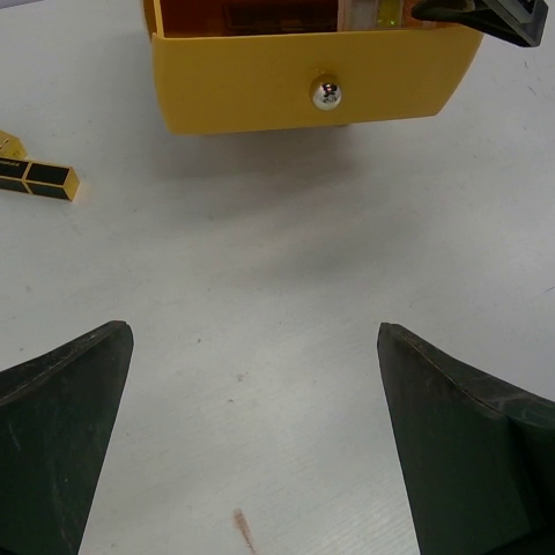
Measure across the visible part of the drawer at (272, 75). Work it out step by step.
Real span ≈ 21.5 cm
Edge pixels: (154, 66), (454, 91)
Apparent span = sqrt((454 - 154)^2 + (91 - 66)^2) = 301 px
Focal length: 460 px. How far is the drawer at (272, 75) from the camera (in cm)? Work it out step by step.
Distance = focal length * real span / apparent span = 460 * 21.5 / 301 = 32.9 cm
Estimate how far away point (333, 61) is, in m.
0.297
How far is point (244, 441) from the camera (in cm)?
34.2
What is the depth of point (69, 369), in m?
0.107
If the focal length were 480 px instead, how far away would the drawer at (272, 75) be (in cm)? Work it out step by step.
Distance = focal length * real span / apparent span = 480 * 21.5 / 301 = 34.3 cm
